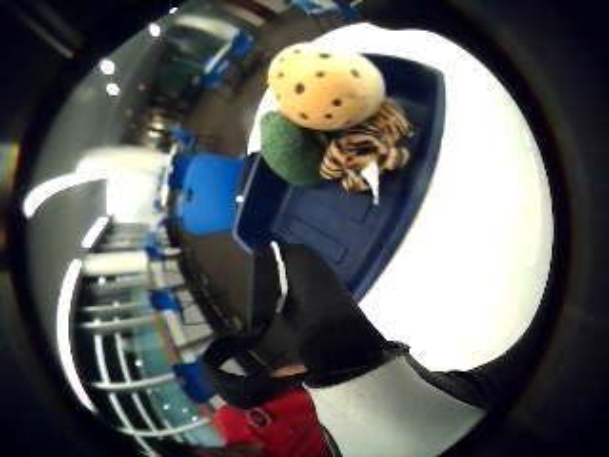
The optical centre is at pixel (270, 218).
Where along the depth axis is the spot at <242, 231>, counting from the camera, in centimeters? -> 30.8
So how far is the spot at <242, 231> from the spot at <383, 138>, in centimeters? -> 28.5
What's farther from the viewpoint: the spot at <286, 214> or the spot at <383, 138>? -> spot at <286, 214>
